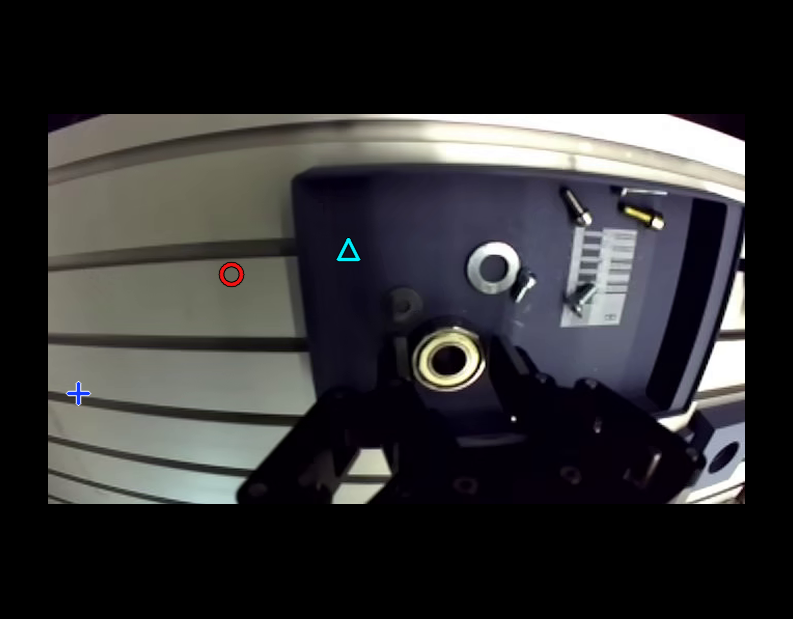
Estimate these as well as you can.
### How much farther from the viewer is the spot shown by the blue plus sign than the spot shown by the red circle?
Approx. 3.6 cm

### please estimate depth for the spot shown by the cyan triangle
Approx. 16.5 cm

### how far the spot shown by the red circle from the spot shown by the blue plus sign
Approx. 16.1 cm

